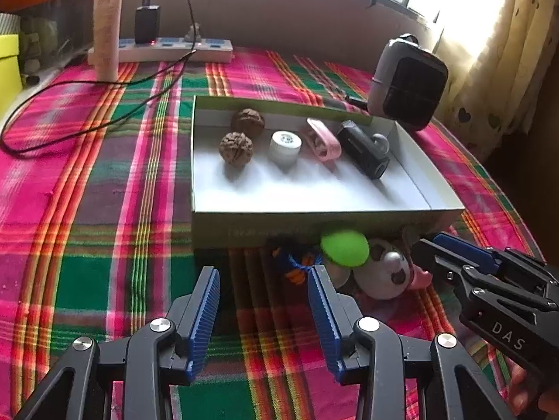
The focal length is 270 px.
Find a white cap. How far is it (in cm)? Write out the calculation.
Position in the image: (286, 145)
Edge pixels: (269, 143), (299, 151)
Size in pixels = sqrt((299 - 269)**2 + (151 - 143)**2) = 31 px
Actual size ~ 2.7 cm
Depth = focal length * actual size / size in pixels = 270 * 2.7 / 31 = 23.5 cm
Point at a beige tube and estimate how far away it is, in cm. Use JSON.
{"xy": [105, 30], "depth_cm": 24.7}
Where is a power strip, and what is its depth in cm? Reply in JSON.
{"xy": [176, 46], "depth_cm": 37.3}
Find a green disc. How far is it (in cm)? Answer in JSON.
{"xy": [343, 248], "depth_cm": 15.4}
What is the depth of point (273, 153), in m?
0.239
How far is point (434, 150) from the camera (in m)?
0.363
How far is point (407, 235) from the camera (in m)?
0.192
